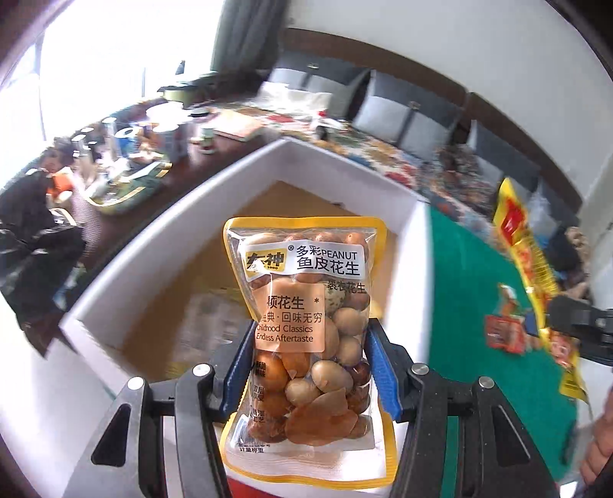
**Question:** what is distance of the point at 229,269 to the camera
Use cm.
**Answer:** 31.9 centimetres.

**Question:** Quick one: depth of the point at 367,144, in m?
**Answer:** 1.016 metres.

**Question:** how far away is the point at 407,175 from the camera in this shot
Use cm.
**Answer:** 89.7 centimetres.

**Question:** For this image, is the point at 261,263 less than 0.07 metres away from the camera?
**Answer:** No.

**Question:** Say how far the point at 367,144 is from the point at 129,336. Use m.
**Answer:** 1.154 metres.

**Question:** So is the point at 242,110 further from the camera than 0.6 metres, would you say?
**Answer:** Yes.

